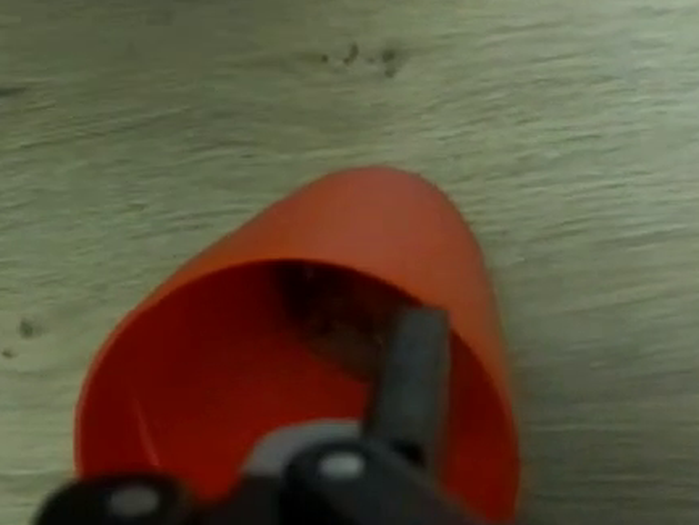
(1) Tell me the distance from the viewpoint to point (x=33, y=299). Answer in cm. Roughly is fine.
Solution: 37
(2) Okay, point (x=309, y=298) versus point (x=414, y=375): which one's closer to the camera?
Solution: point (x=414, y=375)
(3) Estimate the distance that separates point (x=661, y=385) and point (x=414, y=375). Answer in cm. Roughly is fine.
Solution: 24
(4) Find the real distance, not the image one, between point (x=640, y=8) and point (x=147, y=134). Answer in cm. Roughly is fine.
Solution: 15
